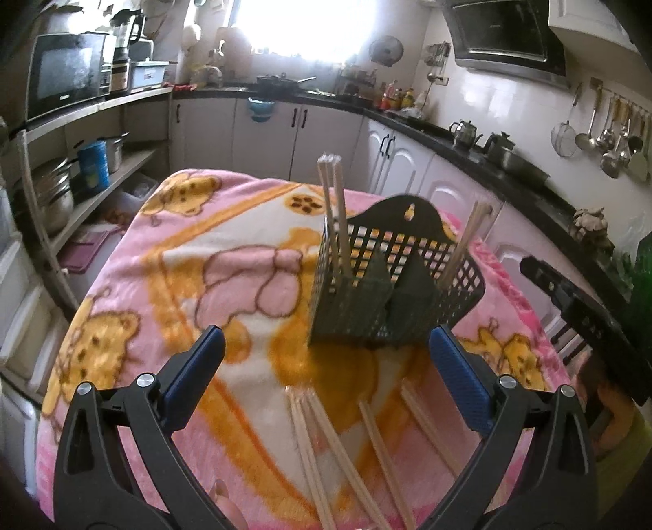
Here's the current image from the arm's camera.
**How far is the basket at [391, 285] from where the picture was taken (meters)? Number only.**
0.220

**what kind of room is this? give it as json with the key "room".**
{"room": "kitchen"}

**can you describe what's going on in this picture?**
a dark plastic basket with slotted sides sits on a table covered by a pink blanket with cartoon bears, with some wooden chopsticks standing in it and others lying in front. black gripper jaws with blue pads reach in from the bottom, and another gripper is visible at the right. behind the table there's a kitchen with white cabinets, a dark countertop and hanging utensils.

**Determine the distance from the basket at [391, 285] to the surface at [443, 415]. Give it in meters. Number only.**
0.171

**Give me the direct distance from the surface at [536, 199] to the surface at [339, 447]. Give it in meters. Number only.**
0.781

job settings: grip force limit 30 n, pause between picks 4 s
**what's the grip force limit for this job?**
the grip force limit is 30 n.

